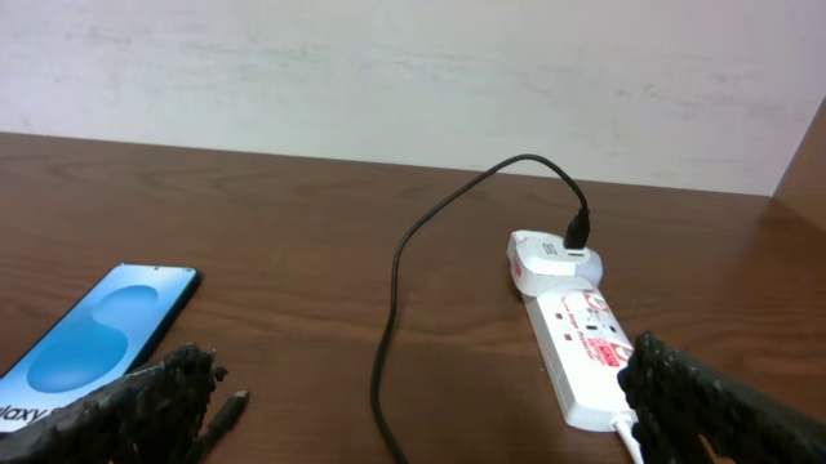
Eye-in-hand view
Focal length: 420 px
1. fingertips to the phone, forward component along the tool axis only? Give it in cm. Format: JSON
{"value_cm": 15.8}
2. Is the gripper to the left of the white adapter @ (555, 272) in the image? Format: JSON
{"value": true}
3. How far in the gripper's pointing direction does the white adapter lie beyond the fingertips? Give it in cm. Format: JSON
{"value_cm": 22.7}
